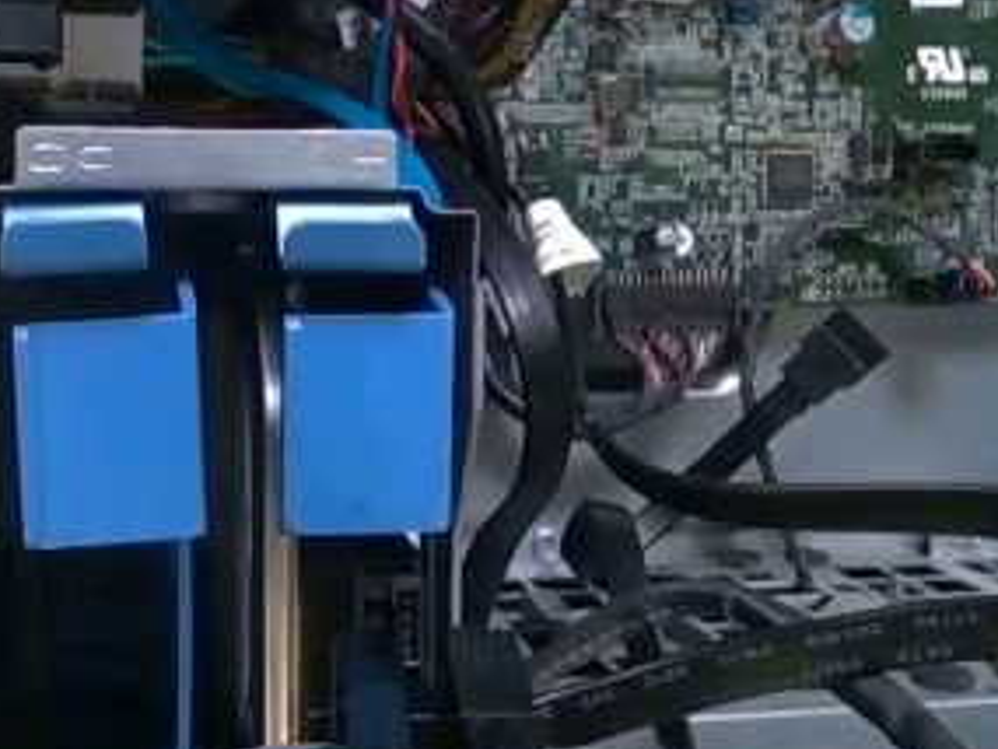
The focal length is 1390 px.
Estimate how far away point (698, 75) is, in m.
0.31
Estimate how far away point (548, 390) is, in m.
0.20
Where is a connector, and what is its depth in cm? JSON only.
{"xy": [842, 355], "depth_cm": 28.4}
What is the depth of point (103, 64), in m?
0.21
